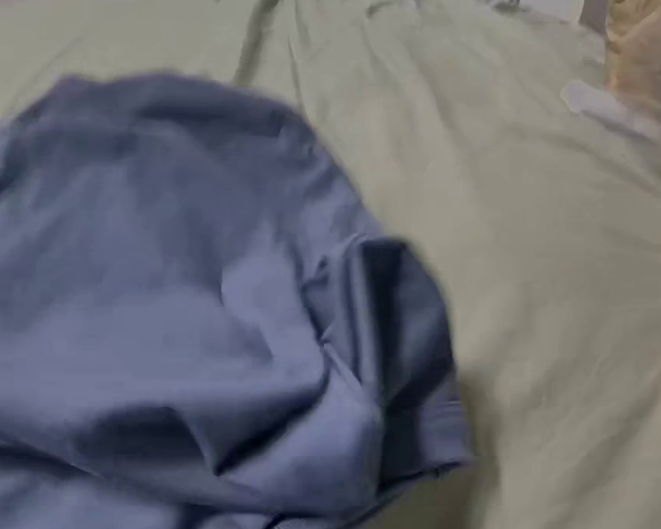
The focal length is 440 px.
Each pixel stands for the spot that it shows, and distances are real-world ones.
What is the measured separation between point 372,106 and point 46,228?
0.24m

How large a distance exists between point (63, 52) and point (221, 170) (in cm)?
34.8

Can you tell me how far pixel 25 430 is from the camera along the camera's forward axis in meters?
0.11

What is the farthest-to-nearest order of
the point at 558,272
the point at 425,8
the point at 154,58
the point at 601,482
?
the point at 425,8 > the point at 154,58 > the point at 558,272 > the point at 601,482

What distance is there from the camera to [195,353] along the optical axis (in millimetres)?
145

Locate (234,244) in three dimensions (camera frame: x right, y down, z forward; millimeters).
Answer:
(-43, -10, 195)

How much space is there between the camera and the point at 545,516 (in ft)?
0.46

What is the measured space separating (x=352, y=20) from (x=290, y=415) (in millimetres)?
499

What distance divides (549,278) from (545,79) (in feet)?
1.09

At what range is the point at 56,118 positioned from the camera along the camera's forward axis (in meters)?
0.22

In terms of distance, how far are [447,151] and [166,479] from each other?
0.26 meters

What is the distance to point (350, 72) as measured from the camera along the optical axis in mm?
366

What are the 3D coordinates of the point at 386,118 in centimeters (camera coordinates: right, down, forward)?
(4.2, -10.6, 31.3)

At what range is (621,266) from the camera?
245 millimetres

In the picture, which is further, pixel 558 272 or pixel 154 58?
pixel 154 58

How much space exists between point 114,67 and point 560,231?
38.5cm

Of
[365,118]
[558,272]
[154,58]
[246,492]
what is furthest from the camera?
[154,58]

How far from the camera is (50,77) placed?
349 mm

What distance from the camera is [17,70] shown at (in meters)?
0.37

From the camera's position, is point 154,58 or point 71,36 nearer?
point 154,58

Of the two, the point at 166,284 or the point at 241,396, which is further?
the point at 166,284

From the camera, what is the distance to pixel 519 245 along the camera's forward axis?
0.780 feet

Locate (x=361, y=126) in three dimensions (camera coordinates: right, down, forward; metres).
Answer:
(0.023, -0.096, 0.300)
